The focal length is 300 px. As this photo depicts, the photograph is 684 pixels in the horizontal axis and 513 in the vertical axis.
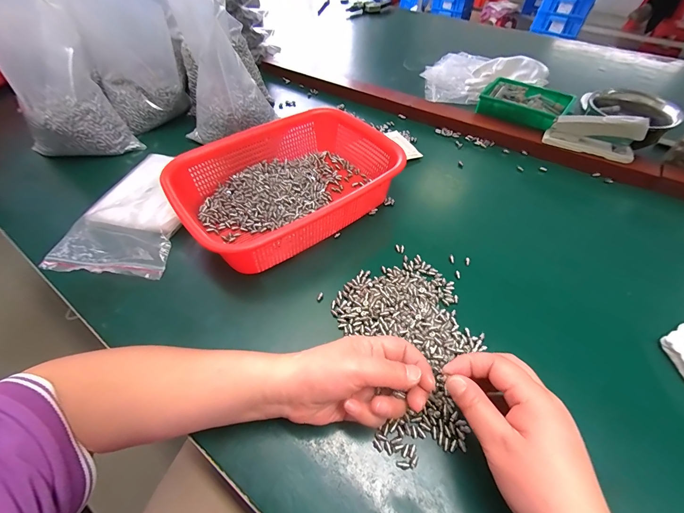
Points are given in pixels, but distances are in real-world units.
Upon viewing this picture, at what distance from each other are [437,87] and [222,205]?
1.746 feet

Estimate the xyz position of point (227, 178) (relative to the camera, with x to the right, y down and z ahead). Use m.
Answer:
(-0.172, -0.117, 0.454)

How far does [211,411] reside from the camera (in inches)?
9.15

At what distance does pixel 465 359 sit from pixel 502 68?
69.0 centimetres

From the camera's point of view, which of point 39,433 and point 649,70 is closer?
point 39,433

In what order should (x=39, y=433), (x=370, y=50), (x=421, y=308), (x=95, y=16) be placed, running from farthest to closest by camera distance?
(x=370, y=50)
(x=95, y=16)
(x=421, y=308)
(x=39, y=433)

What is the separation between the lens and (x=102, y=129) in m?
0.495

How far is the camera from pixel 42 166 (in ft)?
1.905

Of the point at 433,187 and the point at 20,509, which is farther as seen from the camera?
the point at 433,187

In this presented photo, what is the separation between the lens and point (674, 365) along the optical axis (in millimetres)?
300

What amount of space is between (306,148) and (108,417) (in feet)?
1.433

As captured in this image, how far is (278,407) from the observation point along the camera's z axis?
9.24 inches

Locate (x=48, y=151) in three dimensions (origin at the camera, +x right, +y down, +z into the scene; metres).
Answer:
(-0.515, -0.185, 0.532)

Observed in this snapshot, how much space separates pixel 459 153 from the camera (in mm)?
535

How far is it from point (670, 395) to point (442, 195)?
328 mm

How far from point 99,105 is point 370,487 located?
26.06 inches

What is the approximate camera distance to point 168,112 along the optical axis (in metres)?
0.577

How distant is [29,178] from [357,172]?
63.9cm

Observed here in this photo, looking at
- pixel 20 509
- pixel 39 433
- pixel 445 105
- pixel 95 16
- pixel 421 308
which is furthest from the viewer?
pixel 445 105

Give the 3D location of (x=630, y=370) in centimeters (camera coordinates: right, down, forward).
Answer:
(29.8, 11.8, 31.3)

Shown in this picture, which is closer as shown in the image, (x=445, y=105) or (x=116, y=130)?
(x=116, y=130)

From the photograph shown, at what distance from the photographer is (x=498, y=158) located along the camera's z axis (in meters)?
0.528

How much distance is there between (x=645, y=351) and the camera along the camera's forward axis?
0.313m
